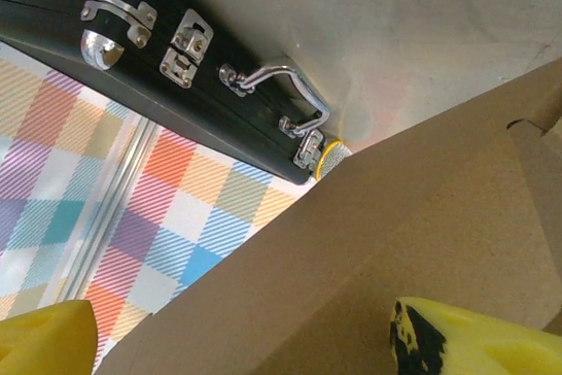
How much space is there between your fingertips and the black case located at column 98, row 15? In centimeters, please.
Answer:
17.2 centimeters away.
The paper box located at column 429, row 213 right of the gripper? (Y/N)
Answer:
Y.
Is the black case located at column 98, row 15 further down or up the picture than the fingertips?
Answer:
In the picture, the black case located at column 98, row 15 appears further up.
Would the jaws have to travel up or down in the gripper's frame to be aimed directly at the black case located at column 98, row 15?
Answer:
It's up.
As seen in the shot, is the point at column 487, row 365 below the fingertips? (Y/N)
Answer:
Y.
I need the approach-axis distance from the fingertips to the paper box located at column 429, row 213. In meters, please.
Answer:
The paper box located at column 429, row 213: 0.024 meters.
